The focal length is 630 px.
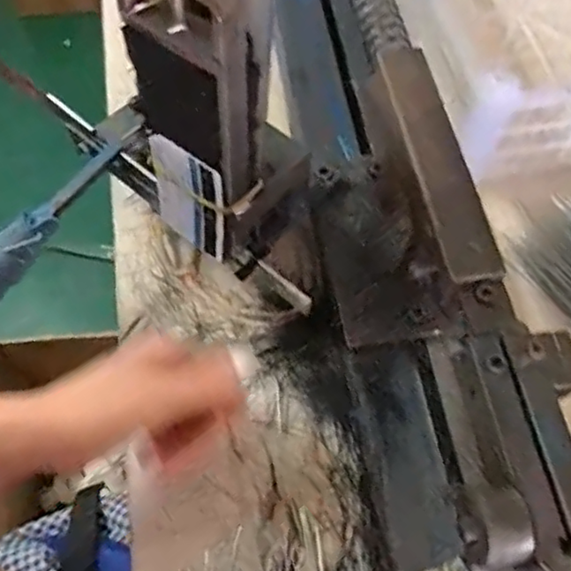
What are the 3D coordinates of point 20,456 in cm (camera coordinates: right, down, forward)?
(-14.1, 9.1, 32.8)

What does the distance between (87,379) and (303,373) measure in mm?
170

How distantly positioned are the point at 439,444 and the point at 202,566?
0.171 metres

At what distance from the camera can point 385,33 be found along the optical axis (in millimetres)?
401

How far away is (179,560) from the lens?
40.0 cm

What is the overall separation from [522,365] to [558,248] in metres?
0.246

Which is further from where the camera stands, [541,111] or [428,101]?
[541,111]

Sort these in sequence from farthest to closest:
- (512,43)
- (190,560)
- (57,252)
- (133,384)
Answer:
1. (57,252)
2. (512,43)
3. (190,560)
4. (133,384)

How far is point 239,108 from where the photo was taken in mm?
309

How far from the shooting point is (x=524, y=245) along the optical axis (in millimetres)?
516

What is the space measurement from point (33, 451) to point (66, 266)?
0.997m

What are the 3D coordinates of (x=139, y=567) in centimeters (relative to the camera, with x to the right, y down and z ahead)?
(-9.3, 18.1, 39.7)

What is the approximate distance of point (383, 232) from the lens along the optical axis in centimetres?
45.2

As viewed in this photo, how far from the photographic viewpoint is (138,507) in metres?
0.412

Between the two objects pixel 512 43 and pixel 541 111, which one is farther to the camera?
pixel 512 43

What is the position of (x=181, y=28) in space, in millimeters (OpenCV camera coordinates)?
(-47, -116, 285)

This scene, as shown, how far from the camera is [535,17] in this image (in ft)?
2.064

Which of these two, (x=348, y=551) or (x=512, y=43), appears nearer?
(x=348, y=551)

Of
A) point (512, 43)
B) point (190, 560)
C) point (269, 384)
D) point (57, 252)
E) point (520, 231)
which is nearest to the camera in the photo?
point (190, 560)

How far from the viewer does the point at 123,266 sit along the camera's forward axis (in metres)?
0.499

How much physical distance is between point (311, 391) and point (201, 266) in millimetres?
129

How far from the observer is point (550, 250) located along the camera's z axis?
51.0 cm

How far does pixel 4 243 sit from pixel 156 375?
0.144 metres
